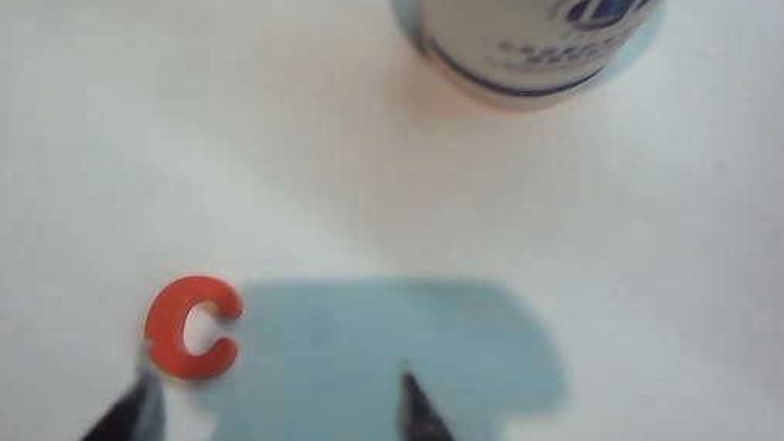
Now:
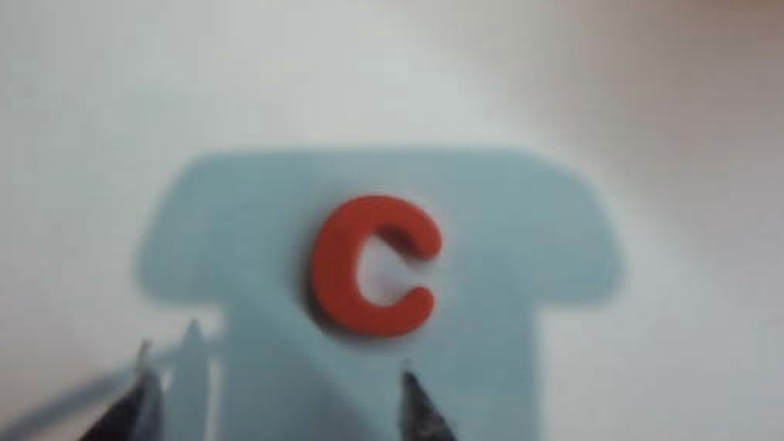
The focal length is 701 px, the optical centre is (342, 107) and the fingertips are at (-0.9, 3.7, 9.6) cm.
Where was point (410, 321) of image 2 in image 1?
[218, 363]
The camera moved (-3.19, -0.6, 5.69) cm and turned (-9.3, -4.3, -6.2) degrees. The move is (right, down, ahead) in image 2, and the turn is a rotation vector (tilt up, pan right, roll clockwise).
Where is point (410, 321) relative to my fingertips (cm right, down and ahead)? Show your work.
In image 1: (218, 363)
Lens distortion: small
Without the rotation = (218, 363) rotated by (9.3, 4.3, 6.2) degrees = (256, 227)
Shift in x = 256 - 410 = -154 px
Pixels from centre = 256 - 342 = -86 px
Depth = (focal length · move right - pixels from centre · move ahead) / shift = (701 · (-3.19) - (-86) · 5.69) / (-154) = (-2236.19 - (-489.34)) / (-154) = -1746.85 / (-154) = 11.3 cm
Right of the camera = (x - centre x) · depth / focal length = (410 - 342) · 11.3 / 701 = 1.1 cm
Down from the camera = (y - centre y) · depth / focal length = (321 - 107) · 11.3 / 701 = 3.4 cm
From the fingertips = (right, down, depth) - fingertips = (1.1, 3.4, 11.3) - (-0.9, 3.7, 9.6) = (2.0, -0.3, 1.7) cm
Between the fingers? no
